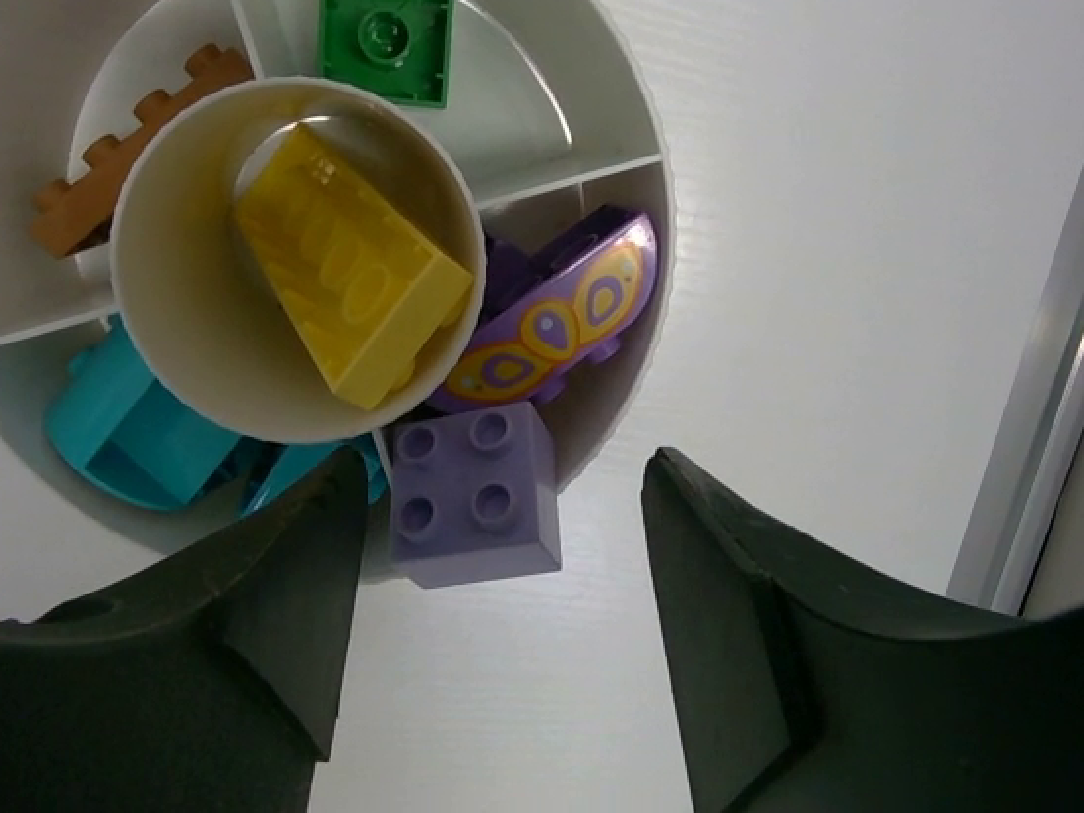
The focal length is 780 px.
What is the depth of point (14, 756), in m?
0.047
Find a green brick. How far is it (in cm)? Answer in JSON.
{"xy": [386, 32], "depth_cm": 18.5}
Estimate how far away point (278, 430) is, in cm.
13.4
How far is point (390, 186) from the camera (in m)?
0.159
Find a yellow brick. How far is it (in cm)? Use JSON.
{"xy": [349, 290], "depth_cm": 14.8}
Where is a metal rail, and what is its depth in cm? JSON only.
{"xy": [1059, 323], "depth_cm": 30.8}
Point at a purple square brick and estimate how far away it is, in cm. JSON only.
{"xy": [475, 497], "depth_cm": 15.1}
